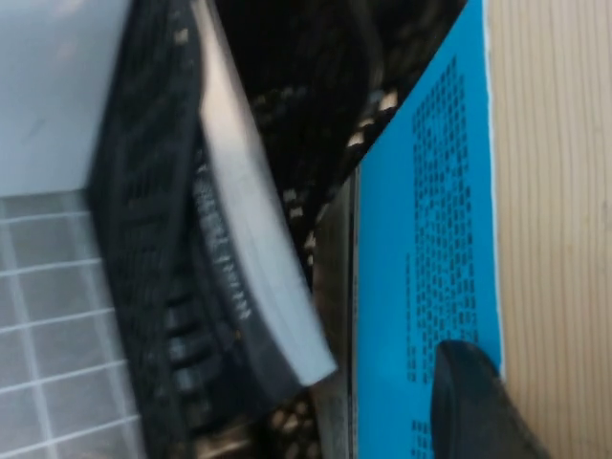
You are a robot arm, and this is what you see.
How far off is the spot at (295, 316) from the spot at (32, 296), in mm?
304 mm
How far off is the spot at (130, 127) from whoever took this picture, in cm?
33.3 cm
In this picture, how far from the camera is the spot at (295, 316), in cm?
21.7 cm
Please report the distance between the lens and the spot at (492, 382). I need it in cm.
9.1 cm
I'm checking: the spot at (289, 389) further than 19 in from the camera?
no
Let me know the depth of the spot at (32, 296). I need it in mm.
443 mm
